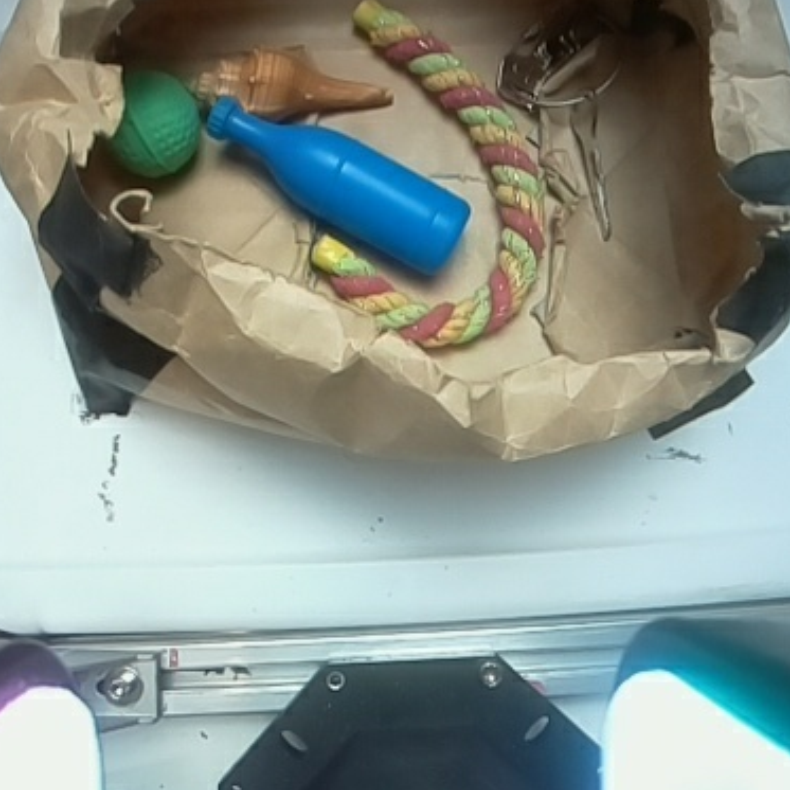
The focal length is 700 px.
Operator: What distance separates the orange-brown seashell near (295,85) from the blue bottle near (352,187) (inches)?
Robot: 2.1 inches.
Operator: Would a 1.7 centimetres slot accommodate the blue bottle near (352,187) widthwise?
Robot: No.
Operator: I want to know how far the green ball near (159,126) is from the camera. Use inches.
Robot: 10.6 inches.
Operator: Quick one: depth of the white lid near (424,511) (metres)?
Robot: 0.296 metres.
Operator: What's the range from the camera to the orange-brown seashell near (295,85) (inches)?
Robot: 11.2 inches.
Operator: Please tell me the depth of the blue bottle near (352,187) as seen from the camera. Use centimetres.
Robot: 27.1 centimetres.
